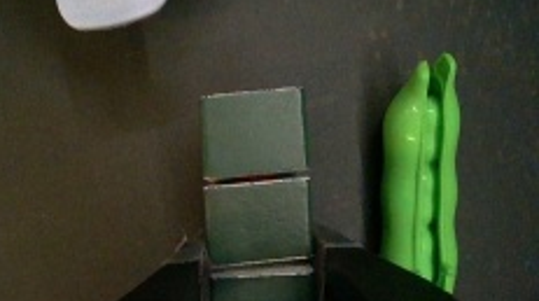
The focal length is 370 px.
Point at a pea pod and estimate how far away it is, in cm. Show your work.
Location: (421, 173)
Edges: (383, 173), (456, 173)
Apparent size = 456 - 383 = 73 px
Physical size ~ 3.1 cm
Distance = focal length * physical size / apparent size = 370 * 3.1 / 73 = 15.7 cm
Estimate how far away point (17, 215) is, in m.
0.178
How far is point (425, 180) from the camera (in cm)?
16.4
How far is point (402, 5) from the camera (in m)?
0.182
